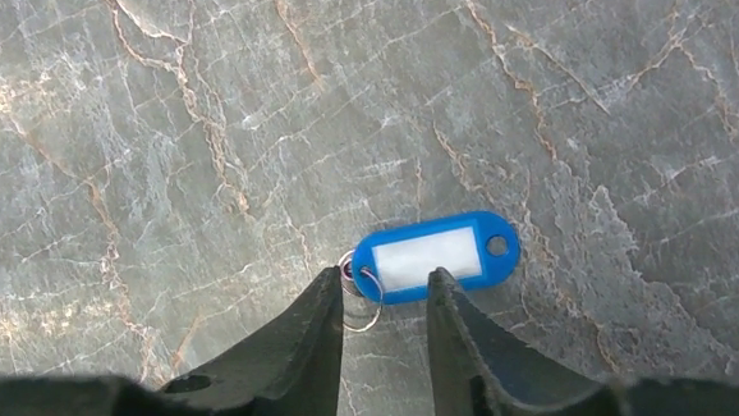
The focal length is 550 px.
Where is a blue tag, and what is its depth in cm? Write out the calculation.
Position in the image: (466, 242)
Edges: (351, 275), (518, 241)
Size in the image = sqrt((518 - 351)^2 + (275 - 241)^2) = 170 px
Physical size ≈ 4.9 cm
Depth = focal length * physical size / size in the image = 550 * 4.9 / 170 = 15.9 cm
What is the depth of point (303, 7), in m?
0.160
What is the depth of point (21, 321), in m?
0.192
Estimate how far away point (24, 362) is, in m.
0.194
